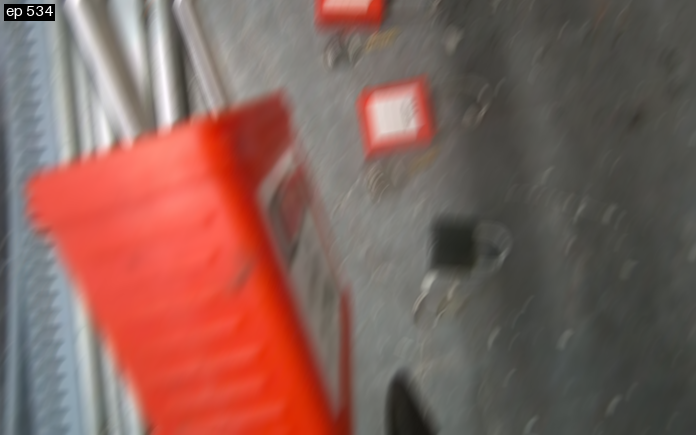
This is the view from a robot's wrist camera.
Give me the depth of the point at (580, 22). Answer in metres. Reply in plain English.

The camera is 0.253 m from the point at (580, 22).

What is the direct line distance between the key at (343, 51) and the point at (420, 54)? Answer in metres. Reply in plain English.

About 0.055 m apart.

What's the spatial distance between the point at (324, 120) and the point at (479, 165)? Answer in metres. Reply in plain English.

~0.113 m

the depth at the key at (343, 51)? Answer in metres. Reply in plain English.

0.257 m.

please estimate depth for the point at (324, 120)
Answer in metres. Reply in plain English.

Around 0.261 m.

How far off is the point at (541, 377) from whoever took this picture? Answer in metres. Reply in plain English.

Somewhere near 0.266 m.

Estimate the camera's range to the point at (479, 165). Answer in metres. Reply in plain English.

Estimated at 0.260 m.

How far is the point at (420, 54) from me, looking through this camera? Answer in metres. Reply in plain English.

I'd estimate 0.257 m.

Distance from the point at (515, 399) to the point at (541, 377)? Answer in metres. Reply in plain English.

Somewhere around 0.022 m.

